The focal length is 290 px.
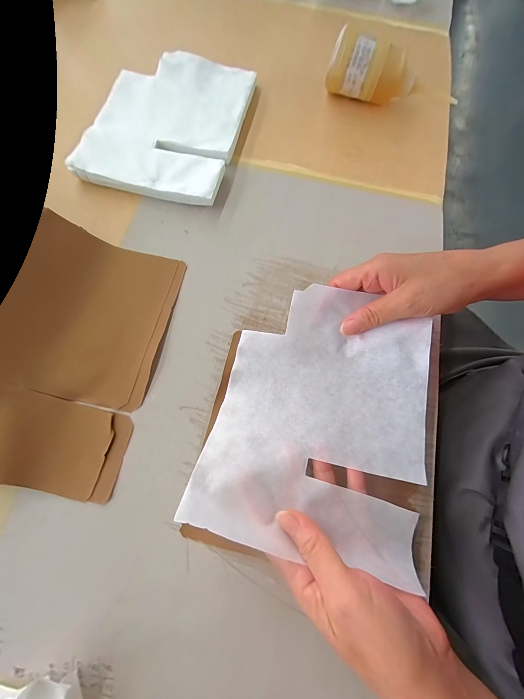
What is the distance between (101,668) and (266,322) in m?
0.303

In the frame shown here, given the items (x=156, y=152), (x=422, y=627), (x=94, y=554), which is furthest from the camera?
(x=156, y=152)

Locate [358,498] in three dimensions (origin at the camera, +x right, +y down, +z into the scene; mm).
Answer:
(74, 115, 226)

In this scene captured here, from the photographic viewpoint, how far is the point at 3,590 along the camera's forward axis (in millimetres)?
223

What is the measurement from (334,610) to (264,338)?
0.675ft

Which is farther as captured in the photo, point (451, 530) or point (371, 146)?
point (371, 146)

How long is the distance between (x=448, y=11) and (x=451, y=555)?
85.0 cm

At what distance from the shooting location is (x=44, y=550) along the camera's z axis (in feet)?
0.766

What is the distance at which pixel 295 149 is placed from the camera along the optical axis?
377 millimetres

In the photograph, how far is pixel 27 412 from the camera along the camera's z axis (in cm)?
25.4

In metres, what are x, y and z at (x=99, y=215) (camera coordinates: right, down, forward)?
(-0.187, -0.154, 0.335)

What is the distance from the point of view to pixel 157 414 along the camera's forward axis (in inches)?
10.72

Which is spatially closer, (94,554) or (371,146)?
(94,554)

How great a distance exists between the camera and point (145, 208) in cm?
34.2

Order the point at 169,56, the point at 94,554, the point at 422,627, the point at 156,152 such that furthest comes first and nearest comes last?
the point at 169,56
the point at 156,152
the point at 94,554
the point at 422,627

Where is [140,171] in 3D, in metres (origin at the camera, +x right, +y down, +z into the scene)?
(-0.141, -0.207, 0.339)

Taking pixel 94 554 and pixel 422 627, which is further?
pixel 94 554

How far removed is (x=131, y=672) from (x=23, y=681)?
0.244 ft

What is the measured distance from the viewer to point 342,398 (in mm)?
261

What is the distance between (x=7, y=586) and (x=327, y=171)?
51.2 centimetres

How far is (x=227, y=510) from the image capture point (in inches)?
8.03

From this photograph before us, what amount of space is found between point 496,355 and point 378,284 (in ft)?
0.795

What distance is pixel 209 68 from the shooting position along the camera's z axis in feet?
1.295
